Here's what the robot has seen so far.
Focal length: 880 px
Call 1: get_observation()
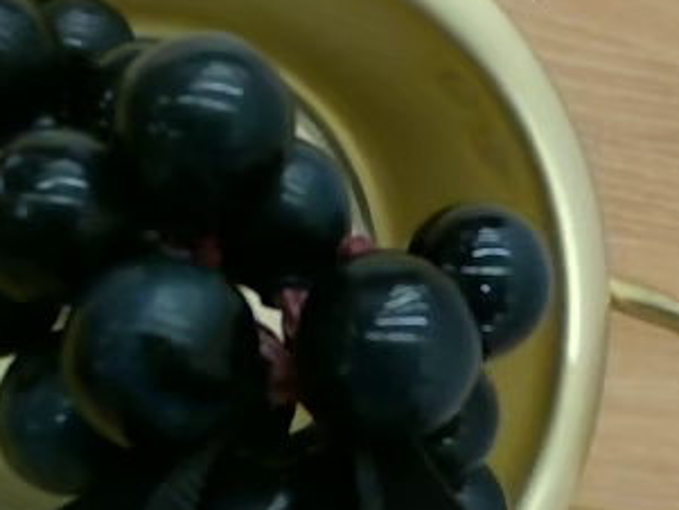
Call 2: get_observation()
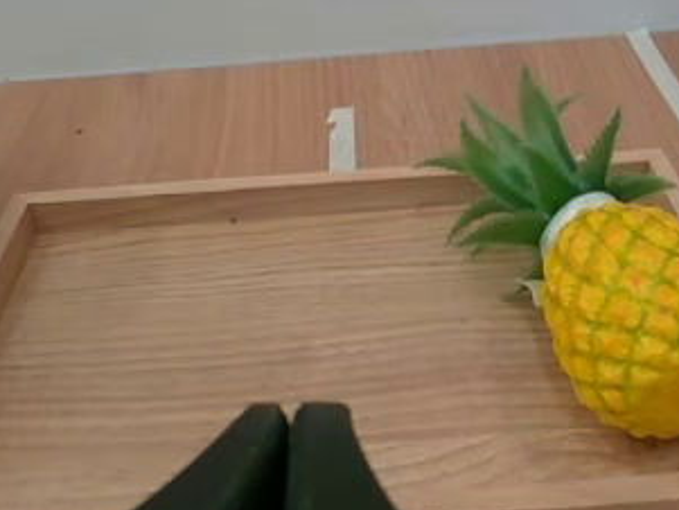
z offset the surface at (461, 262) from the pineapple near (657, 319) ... 4.1 inches.
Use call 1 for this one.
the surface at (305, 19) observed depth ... 6.9 inches.
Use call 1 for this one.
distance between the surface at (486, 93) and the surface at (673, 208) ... 5.3 inches.
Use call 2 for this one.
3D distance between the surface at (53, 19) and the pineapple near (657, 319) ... 14.5 inches.
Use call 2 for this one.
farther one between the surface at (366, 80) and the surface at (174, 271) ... The surface at (366, 80).
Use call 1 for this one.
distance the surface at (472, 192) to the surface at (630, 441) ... 5.1 inches.
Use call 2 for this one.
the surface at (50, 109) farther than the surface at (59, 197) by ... 4.2 inches.
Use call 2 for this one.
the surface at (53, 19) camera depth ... 18.3 inches.
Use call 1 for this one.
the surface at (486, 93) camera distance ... 6.6 inches.
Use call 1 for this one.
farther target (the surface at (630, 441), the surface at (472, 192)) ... The surface at (630, 441).
